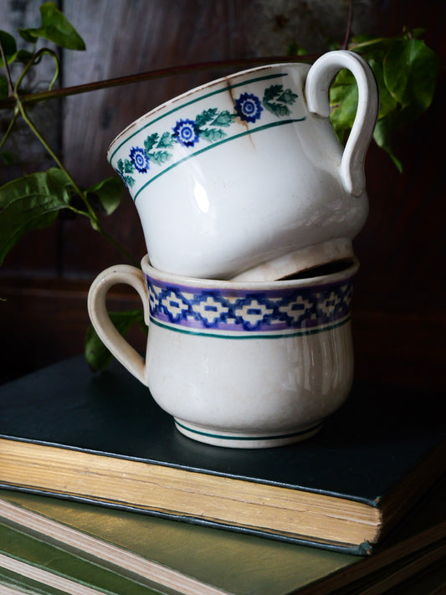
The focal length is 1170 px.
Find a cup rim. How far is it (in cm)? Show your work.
Pixel: (251, 284)
Edges: (144, 273), (351, 276)
Apparent size = √((351 - 144)² + (276 - 273)²) = 207 px
Real size ≈ 8.2 cm
Depth = focal length × real size / apparent size = 1170 × 8.2 / 207 = 46.3 cm
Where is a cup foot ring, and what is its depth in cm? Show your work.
Pixel: (244, 436)
Edges: (176, 426), (316, 433)
Apparent size = √((316 - 176)² + (433 - 426)²) = 140 px
Real size ≈ 5.9 cm
Depth = focal length × real size / apparent size = 1170 × 5.9 / 140 = 49.3 cm
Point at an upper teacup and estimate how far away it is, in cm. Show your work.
Pixel: (250, 171)
Edges: (140, 211), (373, 125)
Apparent size = √((373 - 140)² + (211 - 125)²) = 248 px
Real size ≈ 9.5 cm
Depth = focal length × real size / apparent size = 1170 × 9.5 / 248 = 44.8 cm
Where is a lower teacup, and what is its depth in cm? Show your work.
Pixel: (238, 351)
Edges: (93, 324), (351, 371)
Apparent size = √((351 - 93)² + (371 - 324)²) = 262 px
Real size ≈ 10.7 cm
Depth = focal length × real size / apparent size = 1170 × 10.7 / 262 = 47.8 cm
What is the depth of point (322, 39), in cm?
60.5
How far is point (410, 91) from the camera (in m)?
0.527
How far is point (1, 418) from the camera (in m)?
0.521
